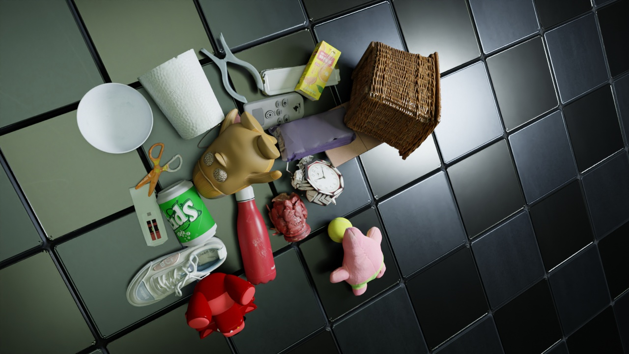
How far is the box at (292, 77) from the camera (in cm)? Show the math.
Opposite edges: (263, 83), (339, 73)
True size across the view ≈ 19.2 cm
Apparent size = √((339 − 263)² + (83 − 73)²) = 77 px
Focal length ≈ 450 px
Distance = focal length × true size / apparent size = 450 × 19.2 / 77 = 112.2 cm
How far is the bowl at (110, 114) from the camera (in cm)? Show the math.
Opposite edges: (76, 118), (153, 118)
True size across the view ≈ 16.3 cm
Apparent size = 153 − 76 = 77 px
Distance = focal length × true size / apparent size = 450 × 16.3 / 77 = 95.3 cm
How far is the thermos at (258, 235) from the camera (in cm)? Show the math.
Opposite edges: (244, 188), (264, 283)
True size across the view ≈ 23.5 cm
Apparent size = √((264 − 244)² + (283 − 188)²) = 97 px
Distance = focal length × true size / apparent size = 450 × 23.5 / 97 = 109.0 cm
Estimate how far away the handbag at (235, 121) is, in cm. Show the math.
Opposite edges: (197, 146), (239, 115)
True size across the view ≈ 12.5 cm
Apparent size = √((239 − 197)² + (146 − 115)²) = 52 px
Distance = focal length × true size / apparent size = 450 × 12.5 / 52 = 108.2 cm
